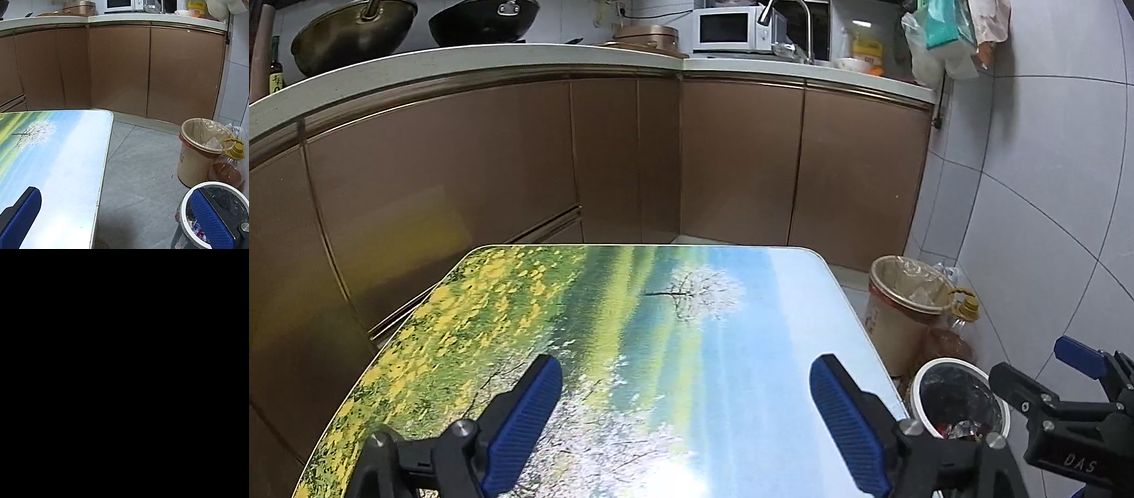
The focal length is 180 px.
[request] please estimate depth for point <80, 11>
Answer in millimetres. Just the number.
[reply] 1350
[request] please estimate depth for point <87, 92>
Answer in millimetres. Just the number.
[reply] 1301
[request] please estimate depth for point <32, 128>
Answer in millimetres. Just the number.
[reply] 415
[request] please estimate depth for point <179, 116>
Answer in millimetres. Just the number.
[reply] 1146
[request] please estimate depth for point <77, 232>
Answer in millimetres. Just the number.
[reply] 190
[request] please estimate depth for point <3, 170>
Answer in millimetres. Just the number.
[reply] 280
